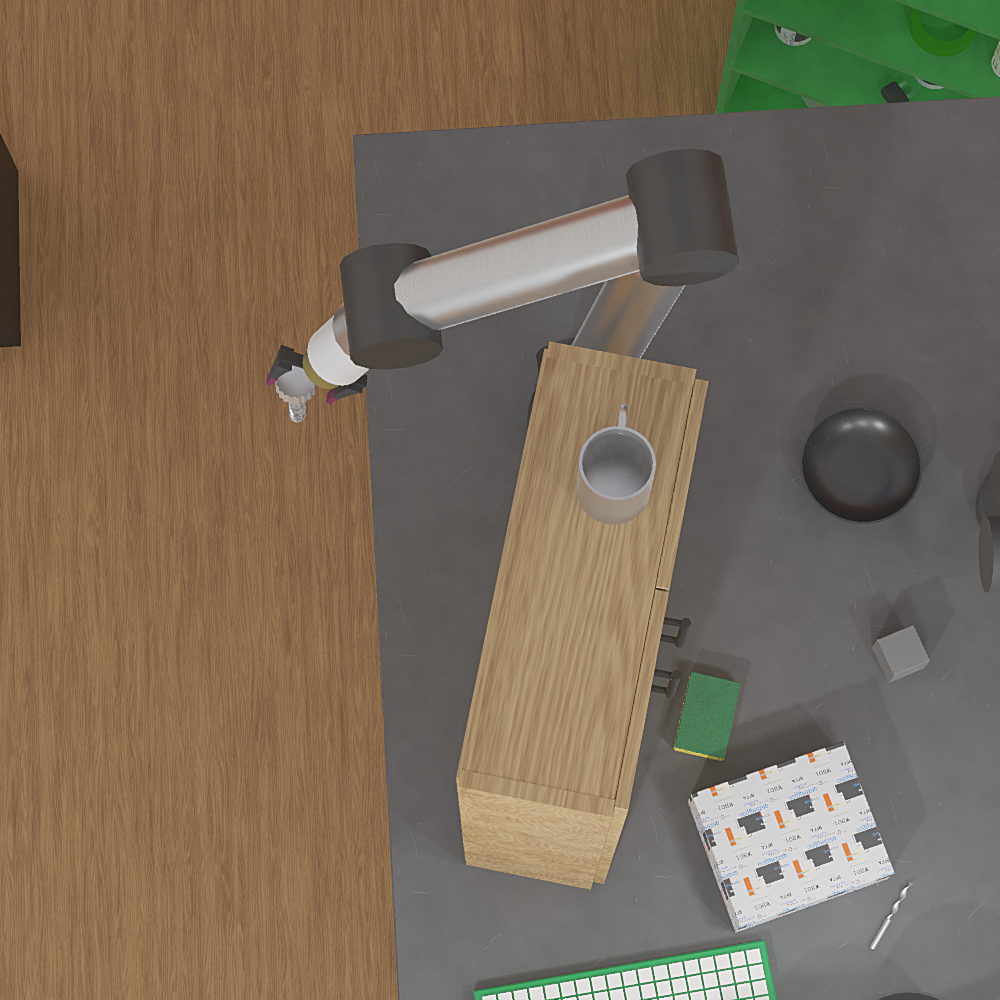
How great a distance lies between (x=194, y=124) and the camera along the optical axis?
431.7cm

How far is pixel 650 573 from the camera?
2.579m

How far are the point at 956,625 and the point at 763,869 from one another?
1.348 feet

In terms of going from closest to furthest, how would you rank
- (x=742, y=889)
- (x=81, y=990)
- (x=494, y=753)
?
(x=494, y=753), (x=742, y=889), (x=81, y=990)

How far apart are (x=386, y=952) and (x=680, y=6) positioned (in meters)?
1.678

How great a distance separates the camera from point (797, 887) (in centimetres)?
304.7

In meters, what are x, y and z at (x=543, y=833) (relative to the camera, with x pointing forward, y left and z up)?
(2.721, -0.046, -0.356)

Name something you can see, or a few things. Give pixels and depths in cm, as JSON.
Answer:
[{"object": "cube", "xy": [900, 653], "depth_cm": 313.8}, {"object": "mug", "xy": [615, 473], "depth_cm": 260.3}]

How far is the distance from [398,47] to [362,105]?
123 millimetres

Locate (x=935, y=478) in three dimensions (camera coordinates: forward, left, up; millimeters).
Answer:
(3248, -555, 27)

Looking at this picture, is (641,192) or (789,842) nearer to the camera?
(641,192)

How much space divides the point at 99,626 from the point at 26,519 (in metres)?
0.218

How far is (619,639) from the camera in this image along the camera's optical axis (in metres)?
2.561

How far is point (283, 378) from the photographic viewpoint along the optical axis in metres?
2.976

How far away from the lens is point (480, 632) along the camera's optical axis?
3196 millimetres

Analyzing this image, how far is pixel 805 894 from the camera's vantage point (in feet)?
9.989

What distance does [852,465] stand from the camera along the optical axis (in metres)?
3.249

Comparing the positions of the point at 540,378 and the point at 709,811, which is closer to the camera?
the point at 540,378
